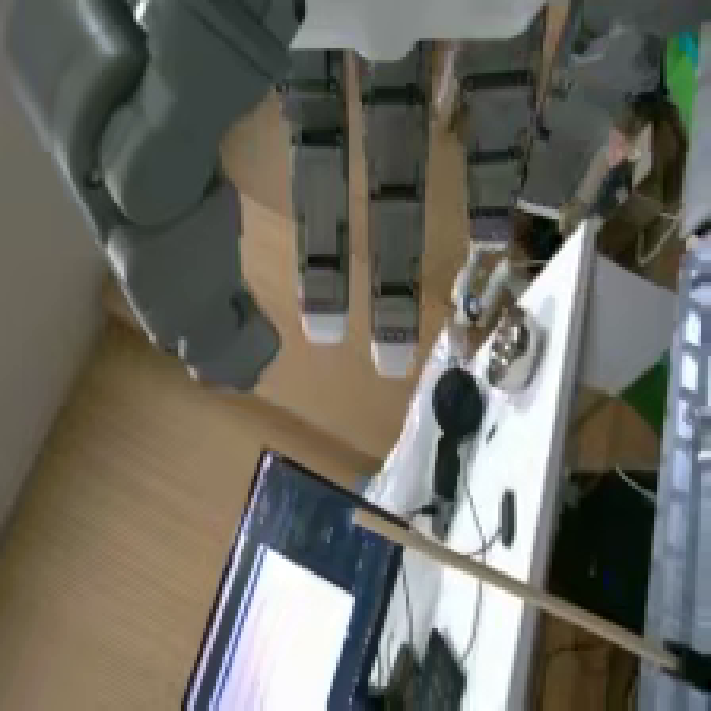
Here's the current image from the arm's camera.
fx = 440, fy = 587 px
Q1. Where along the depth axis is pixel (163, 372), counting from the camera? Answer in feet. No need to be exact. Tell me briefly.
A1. 9 ft, roughly.

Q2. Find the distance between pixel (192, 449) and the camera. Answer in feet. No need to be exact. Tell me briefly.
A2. 8 ft.

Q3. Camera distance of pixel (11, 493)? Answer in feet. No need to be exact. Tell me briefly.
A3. 8 ft.

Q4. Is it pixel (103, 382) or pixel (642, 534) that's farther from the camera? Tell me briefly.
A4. pixel (103, 382)

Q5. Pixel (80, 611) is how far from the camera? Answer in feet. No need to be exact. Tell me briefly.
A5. Depth: 8 ft.

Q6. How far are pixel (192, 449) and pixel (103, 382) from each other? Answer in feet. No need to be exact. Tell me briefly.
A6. It's about 2 ft.

